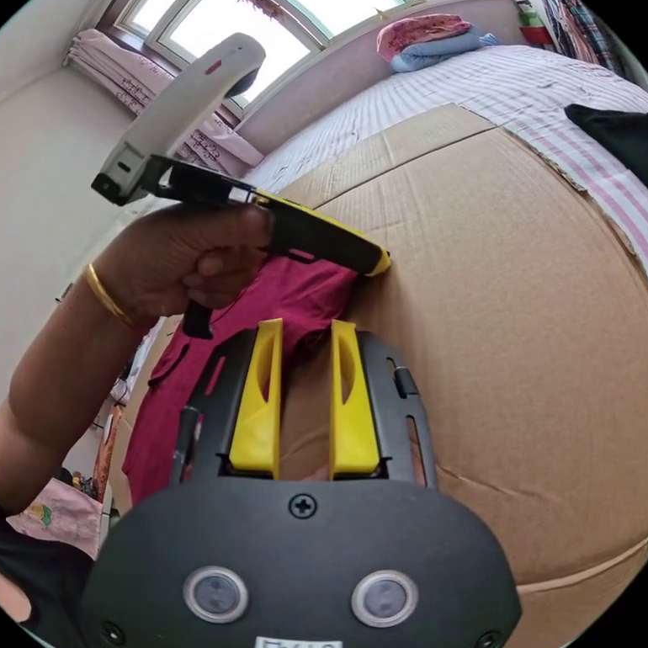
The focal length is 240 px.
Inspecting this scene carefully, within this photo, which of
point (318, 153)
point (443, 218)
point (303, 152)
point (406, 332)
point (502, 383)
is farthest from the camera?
point (303, 152)

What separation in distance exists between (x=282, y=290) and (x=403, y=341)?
0.278 meters

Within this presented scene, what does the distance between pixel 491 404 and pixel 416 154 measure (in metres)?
0.581

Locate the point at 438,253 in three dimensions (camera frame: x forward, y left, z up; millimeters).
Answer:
(307, -163, 97)

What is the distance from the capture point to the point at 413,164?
46.7 centimetres

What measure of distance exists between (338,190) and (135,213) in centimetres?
251.3

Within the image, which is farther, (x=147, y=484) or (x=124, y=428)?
(x=124, y=428)

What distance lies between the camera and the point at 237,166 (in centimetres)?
257.5

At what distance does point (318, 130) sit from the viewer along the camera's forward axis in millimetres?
1596

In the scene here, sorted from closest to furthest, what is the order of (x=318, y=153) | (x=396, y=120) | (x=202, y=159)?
(x=396, y=120), (x=318, y=153), (x=202, y=159)

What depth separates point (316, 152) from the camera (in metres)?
1.179

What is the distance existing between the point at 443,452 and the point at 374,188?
0.549 m

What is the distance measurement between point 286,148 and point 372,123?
1390 mm

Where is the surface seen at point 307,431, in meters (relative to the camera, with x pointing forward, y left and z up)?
(0.284, 0.019, -0.136)

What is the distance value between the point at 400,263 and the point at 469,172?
0.805 ft

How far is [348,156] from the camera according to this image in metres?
0.713

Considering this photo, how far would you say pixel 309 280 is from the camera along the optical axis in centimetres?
41.5

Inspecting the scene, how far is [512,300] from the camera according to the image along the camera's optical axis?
213 millimetres

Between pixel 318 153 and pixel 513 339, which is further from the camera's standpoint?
pixel 318 153

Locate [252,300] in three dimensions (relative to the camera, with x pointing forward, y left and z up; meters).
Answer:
(0.536, 0.165, 0.054)

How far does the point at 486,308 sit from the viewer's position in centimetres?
22.9

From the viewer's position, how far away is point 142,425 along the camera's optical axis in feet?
2.077

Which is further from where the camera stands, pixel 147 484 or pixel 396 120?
pixel 396 120
